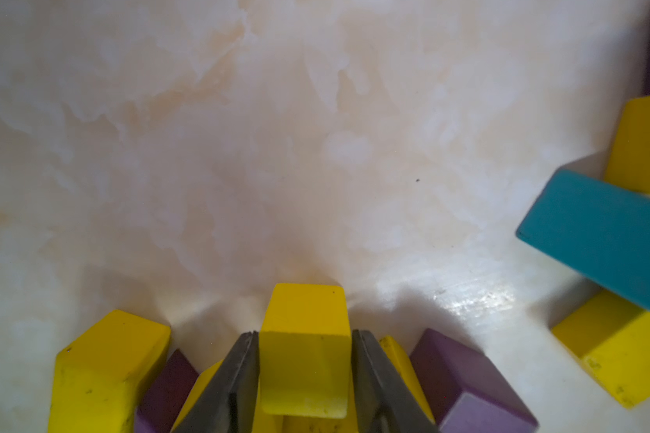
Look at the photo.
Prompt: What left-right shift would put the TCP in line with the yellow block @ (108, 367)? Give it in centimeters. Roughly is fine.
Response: Left by 7 centimeters.

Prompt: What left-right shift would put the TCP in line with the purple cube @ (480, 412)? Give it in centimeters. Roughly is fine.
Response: Right by 6 centimeters.

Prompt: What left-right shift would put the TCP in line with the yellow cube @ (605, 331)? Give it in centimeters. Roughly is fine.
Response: Right by 11 centimeters.

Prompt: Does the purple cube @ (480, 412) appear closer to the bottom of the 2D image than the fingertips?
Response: Yes.

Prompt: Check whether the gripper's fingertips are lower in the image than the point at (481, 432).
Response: No.

